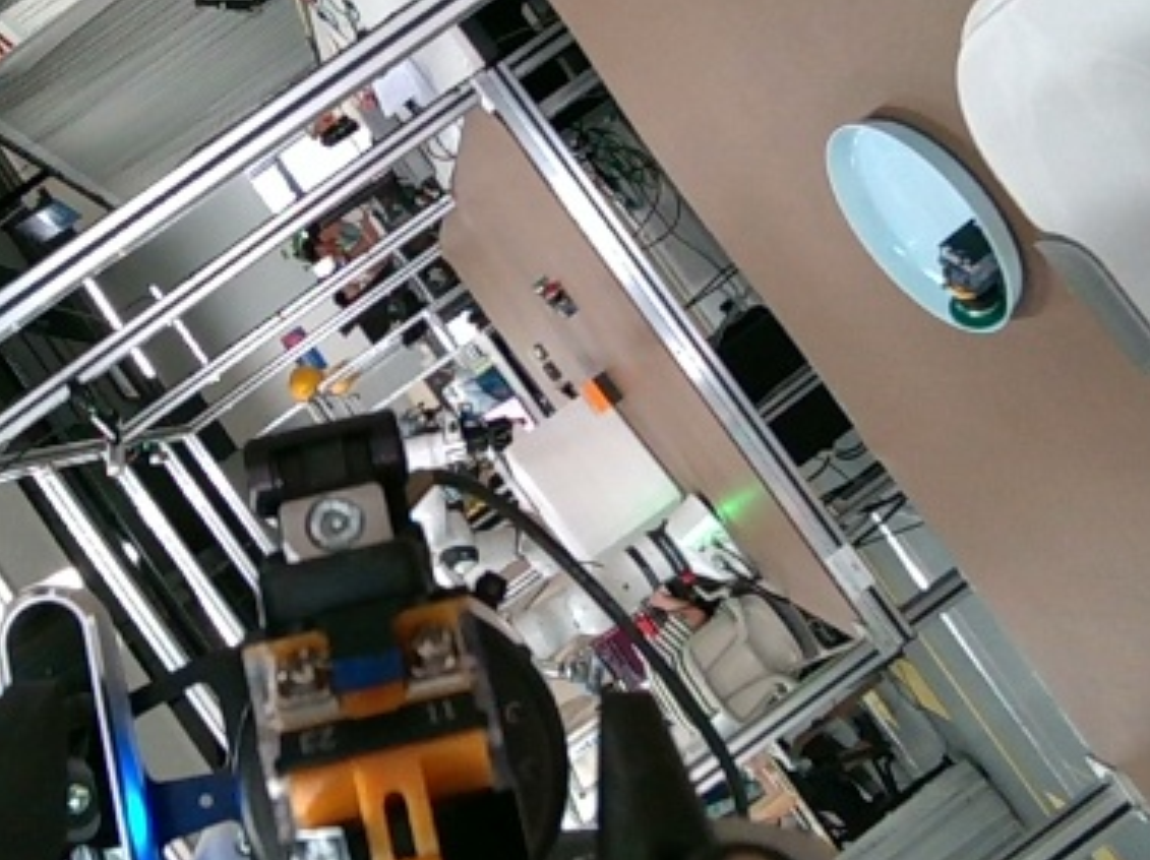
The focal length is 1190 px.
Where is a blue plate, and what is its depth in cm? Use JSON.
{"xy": [907, 196], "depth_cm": 85.0}
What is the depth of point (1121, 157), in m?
0.38
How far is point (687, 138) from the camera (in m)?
1.23
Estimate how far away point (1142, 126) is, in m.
0.36
